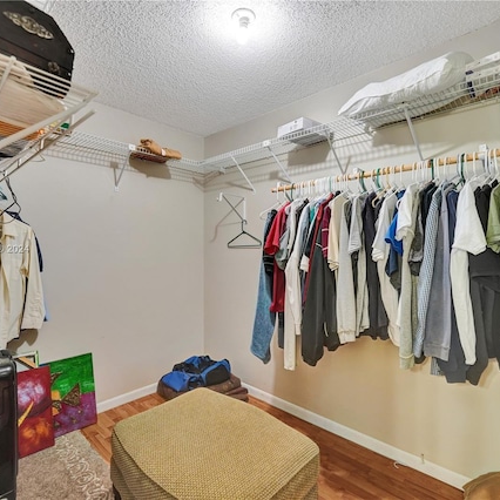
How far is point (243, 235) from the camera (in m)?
2.860
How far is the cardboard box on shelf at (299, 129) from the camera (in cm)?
214.1
